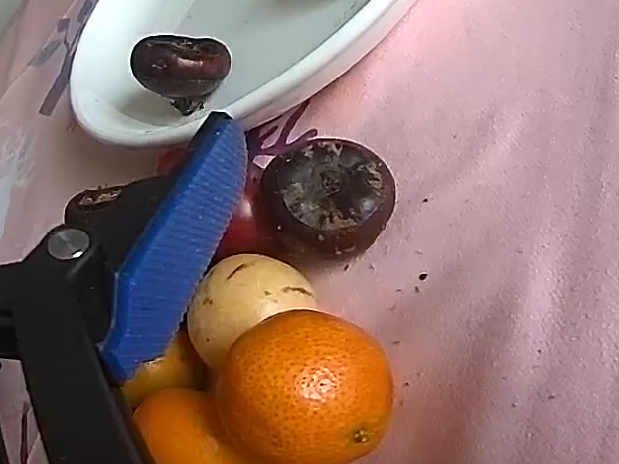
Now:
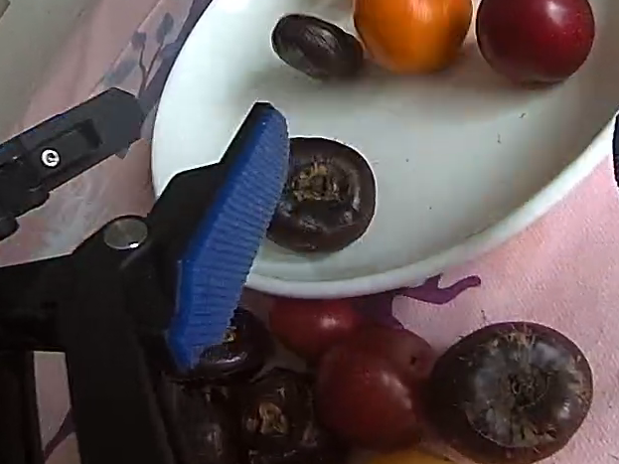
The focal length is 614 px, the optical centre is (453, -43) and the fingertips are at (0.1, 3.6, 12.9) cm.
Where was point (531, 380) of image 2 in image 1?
[338, 176]
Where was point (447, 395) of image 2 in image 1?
[271, 188]
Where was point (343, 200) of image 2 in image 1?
[203, 71]
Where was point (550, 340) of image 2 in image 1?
[357, 151]
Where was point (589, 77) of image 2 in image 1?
out of view
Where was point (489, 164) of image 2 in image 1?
[323, 37]
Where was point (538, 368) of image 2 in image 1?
[344, 168]
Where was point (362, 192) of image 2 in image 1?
[219, 65]
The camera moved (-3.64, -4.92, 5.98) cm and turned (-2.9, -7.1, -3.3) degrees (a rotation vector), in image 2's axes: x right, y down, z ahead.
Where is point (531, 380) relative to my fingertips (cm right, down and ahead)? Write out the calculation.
Match in image 1: (338, 176)
Lens distortion: too large to triangulate
Estimated depth ≈ 12.6 cm
Right of the camera ≈ 1.9 cm
Down from the camera ≈ 10.6 cm
Offset = (right, down, depth) - fingertips = (1.9, 10.6, 12.6) - (0.1, 3.6, 12.9) = (1.8, 7.0, -0.3) cm
Between the fingers? no
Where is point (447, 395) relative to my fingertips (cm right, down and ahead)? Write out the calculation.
Match in image 1: (271, 188)
Lens distortion: too large to triangulate
Estimated depth ≈ 12.3 cm
Right of the camera ≈ -0.1 cm
Down from the camera ≈ 10.8 cm
Offset = (right, down, depth) - fingertips = (-0.1, 10.8, 12.3) - (0.1, 3.6, 12.9) = (-0.2, 7.2, -0.6) cm
Between the fingers? no
